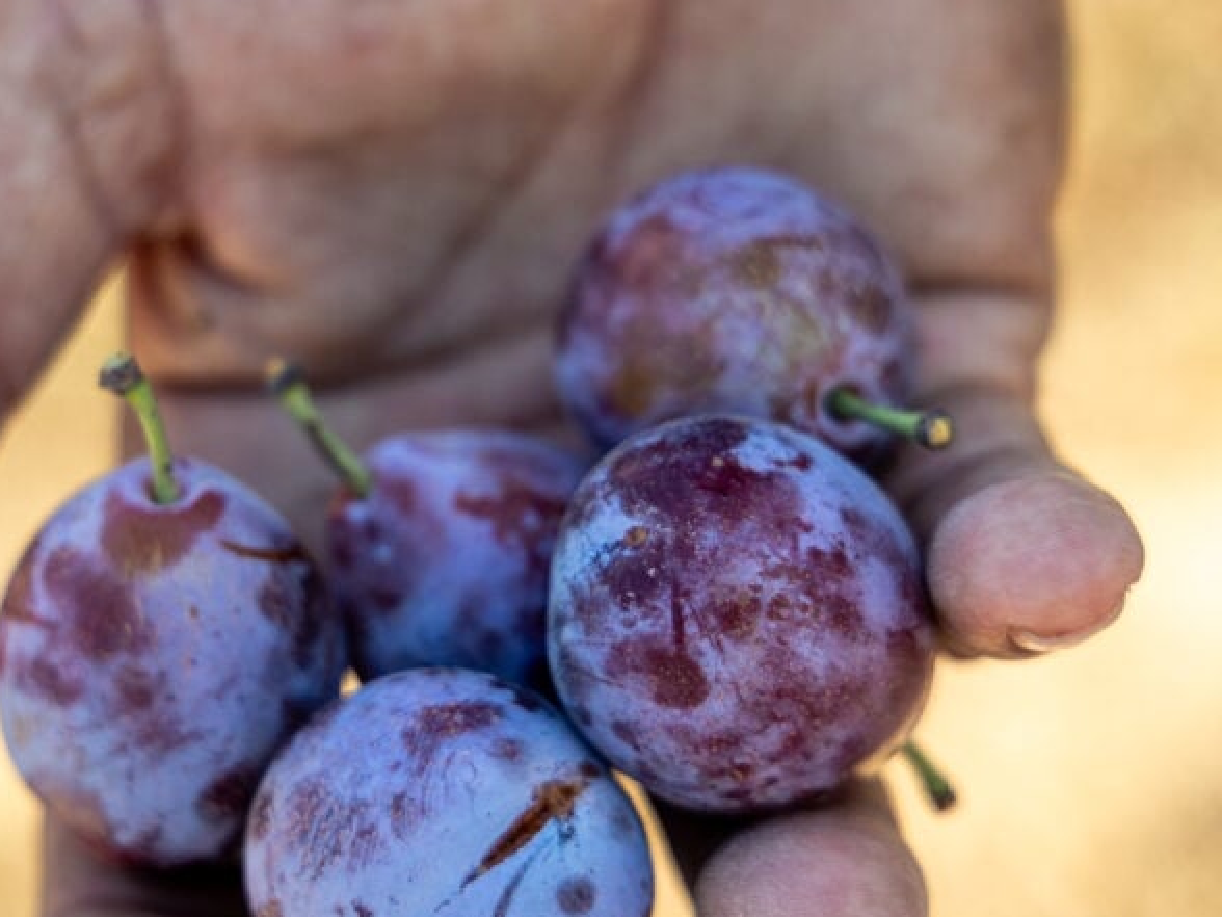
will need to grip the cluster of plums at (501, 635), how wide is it About 7.7 cm
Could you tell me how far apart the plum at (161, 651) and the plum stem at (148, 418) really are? About 2.0 cm
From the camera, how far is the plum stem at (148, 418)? About 26.8 cm
